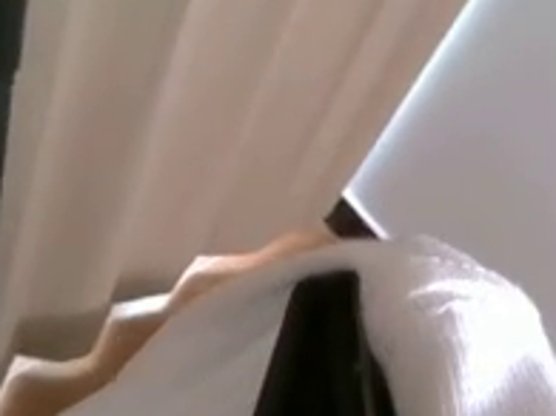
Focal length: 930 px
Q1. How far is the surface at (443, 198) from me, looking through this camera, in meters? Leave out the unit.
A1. 1.64

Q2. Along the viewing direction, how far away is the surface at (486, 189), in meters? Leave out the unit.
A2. 1.56

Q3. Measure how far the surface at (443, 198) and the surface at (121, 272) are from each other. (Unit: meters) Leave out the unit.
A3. 0.58

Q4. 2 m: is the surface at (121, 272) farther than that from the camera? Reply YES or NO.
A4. NO

